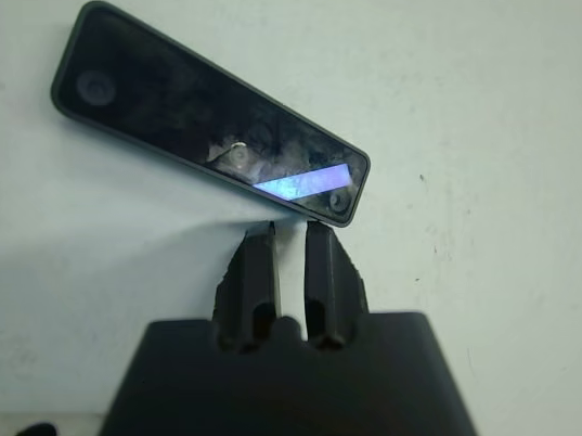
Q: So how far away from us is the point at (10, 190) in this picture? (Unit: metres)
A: 0.082 metres
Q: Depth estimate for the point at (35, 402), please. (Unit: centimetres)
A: 8.7 centimetres
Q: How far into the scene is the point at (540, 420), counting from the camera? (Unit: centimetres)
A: 23.3 centimetres
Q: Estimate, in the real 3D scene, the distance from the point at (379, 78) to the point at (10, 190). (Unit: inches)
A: 4.9 inches
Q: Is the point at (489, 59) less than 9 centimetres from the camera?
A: no
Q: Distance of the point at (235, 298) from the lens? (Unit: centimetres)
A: 7.9 centimetres
